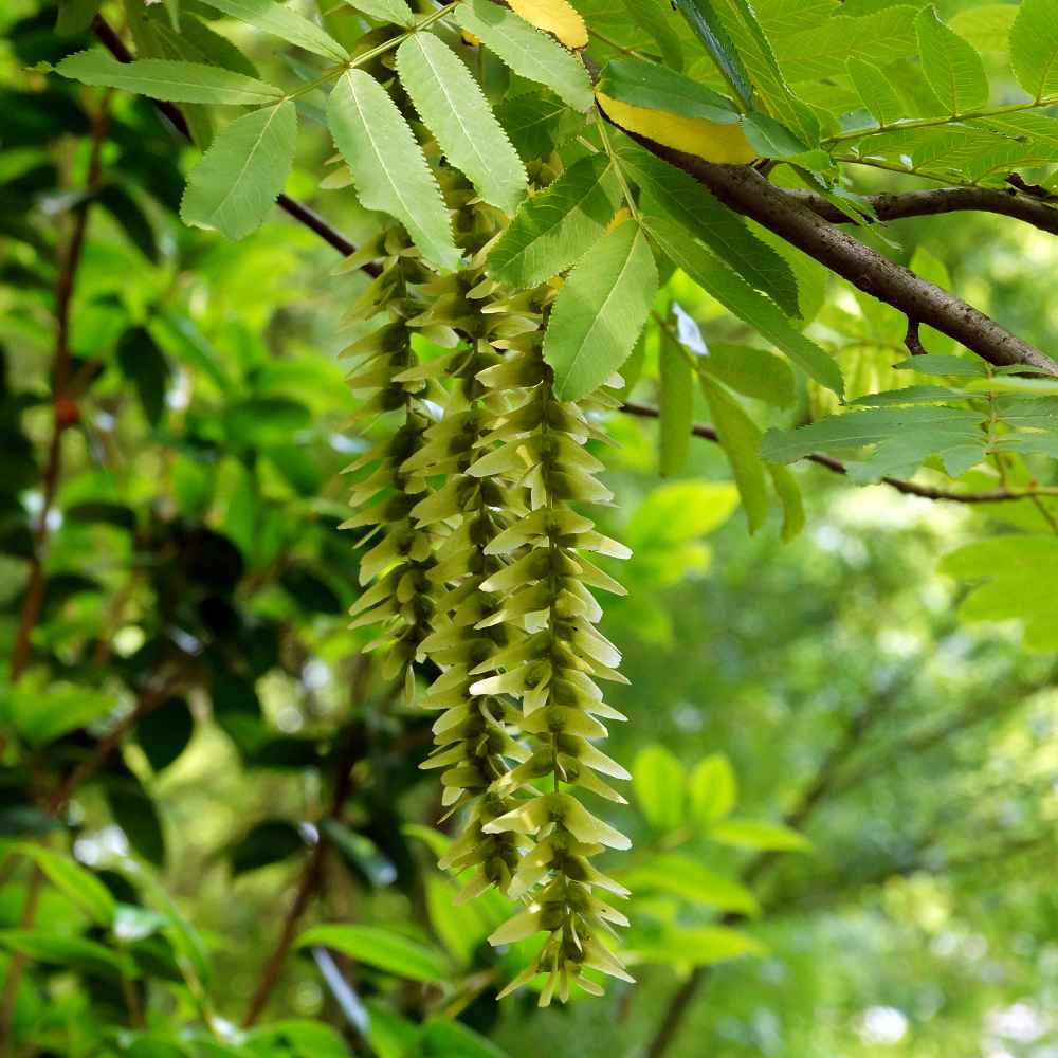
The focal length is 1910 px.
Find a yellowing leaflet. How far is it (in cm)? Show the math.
Pixel: (682, 132)
Edges: (596, 96), (756, 156)
Size in the image = sqrt((756 - 596)^2 + (156 - 96)^2) = 171 px
Real size: about 5.9 cm
Depth = focal length * real size / size in the image = 1910 * 5.9 / 171 = 65.9 cm
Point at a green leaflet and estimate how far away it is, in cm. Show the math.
Pixel: (168, 80)
Edges: (58, 66), (280, 95)
Size in the image = sqrt((280 - 58)^2 + (95 - 66)^2) = 224 px
Real size: about 7.6 cm
Depth = focal length * real size / size in the image = 1910 * 7.6 / 224 = 64.8 cm
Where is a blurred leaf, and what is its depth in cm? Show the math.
Pixel: (381, 950)
Edges: (306, 930), (451, 969)
Size in the image = sqrt((451 - 306)^2 + (969 - 930)^2) = 150 px
Real size: about 9.0 cm
Depth = focal length * real size / size in the image = 1910 * 9.0 / 150 = 114.6 cm
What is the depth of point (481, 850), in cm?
62.8
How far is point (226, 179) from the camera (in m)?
0.63
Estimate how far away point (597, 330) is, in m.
0.63
